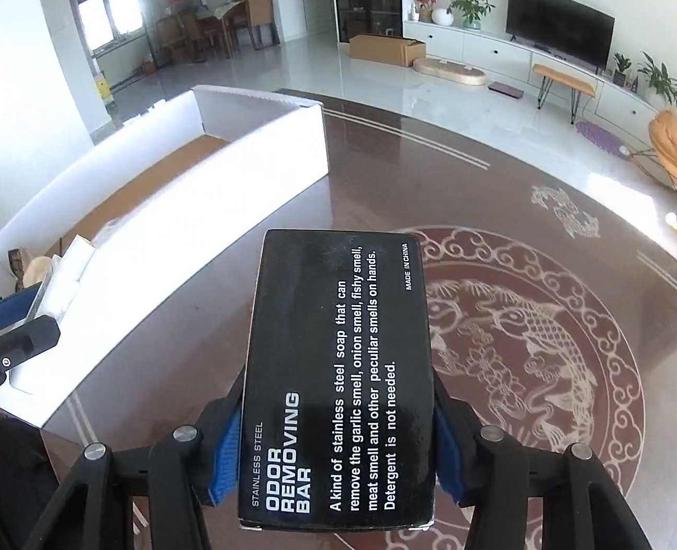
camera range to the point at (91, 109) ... 215.5 cm
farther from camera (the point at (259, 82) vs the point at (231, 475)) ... the point at (259, 82)
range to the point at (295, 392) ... 9.3 cm
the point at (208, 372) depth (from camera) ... 25.3 cm
